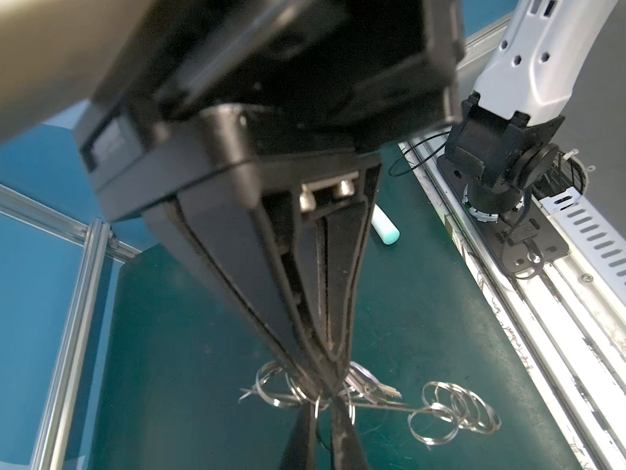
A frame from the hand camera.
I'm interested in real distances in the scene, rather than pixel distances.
Prompt: What's the straight distance from the spot at (338,441) over to the spot at (461,254)?
Response: ~0.337m

Prompt: Report the depth value at the spot at (138,409).
Response: ~0.453m

Prompt: Need the camera-distance difference: the spot at (461,254) minus the spot at (551,352).
Response: ~0.081m

Prompt: Length of the straight line joining the spot at (138,409) and the spot at (511,259)?
Response: ~0.627m

